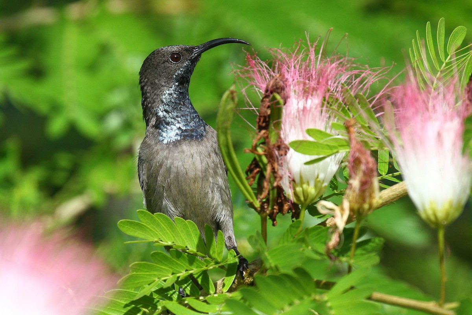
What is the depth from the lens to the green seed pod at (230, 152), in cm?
200.3
